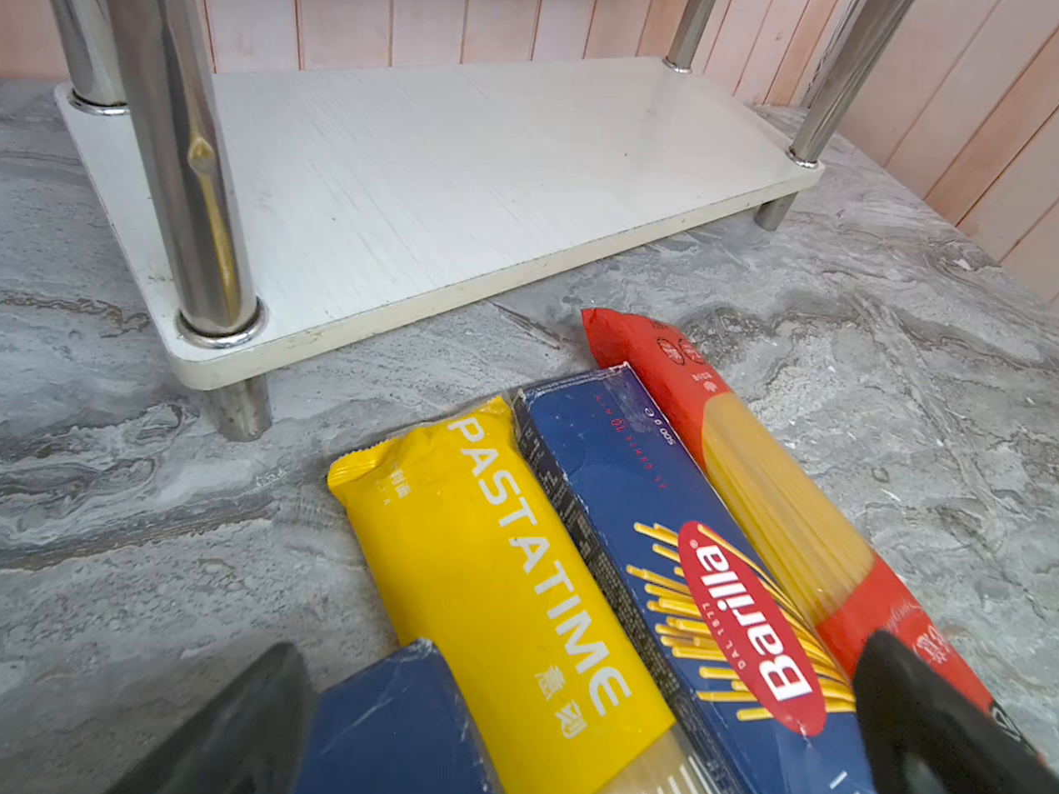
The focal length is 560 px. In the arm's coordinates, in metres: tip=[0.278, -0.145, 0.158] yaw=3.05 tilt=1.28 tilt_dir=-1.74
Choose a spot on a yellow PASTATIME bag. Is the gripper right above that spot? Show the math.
Yellow PASTATIME bag: at (482, 580)
Where the gripper would land: (504, 776)
Gap right in the picture: about -0.008 m
Gap up in the picture: about 0.067 m
Picture right, in the arm's axes = (cos(yaw), sin(yaw)) = (cos(3.05), sin(3.05)) = (-0.996, 0.091)
Picture up, in the arm's axes = (-sin(yaw), cos(yaw)) = (-0.091, -0.996)
Move = gap right * picture right + gap up * picture up = -0.008 * (-0.996, 0.091) + 0.067 * (-0.091, -0.996) = (0.002, -0.067) m
Goal = tip + move = (0.278, -0.145) + (0.002, -0.067) = (0.280, -0.212) m
Length of the move = sqrt(0.002^2 + (-0.067)^2) = 0.067 m
Lined up (within 0.02 m)? 0.067 >= 0.02, so no
